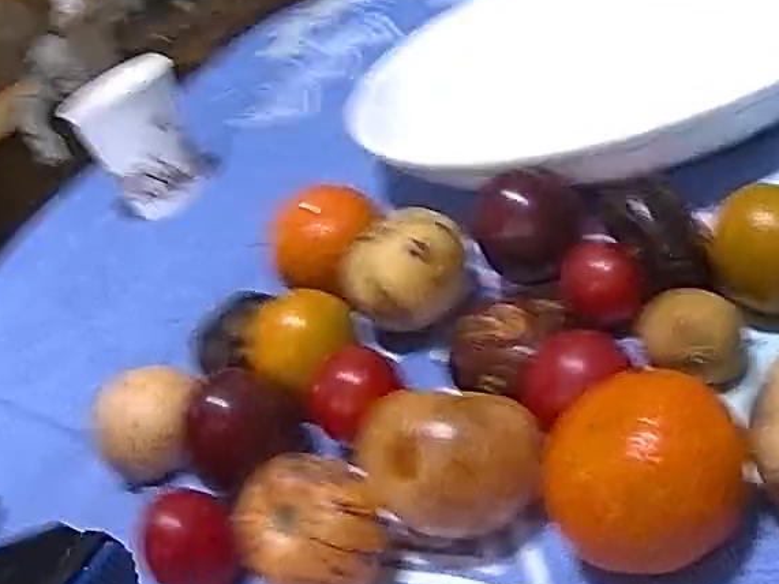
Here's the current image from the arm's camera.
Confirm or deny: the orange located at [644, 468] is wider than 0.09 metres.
no
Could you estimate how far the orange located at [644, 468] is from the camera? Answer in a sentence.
The orange located at [644, 468] is at a depth of 162 millimetres.
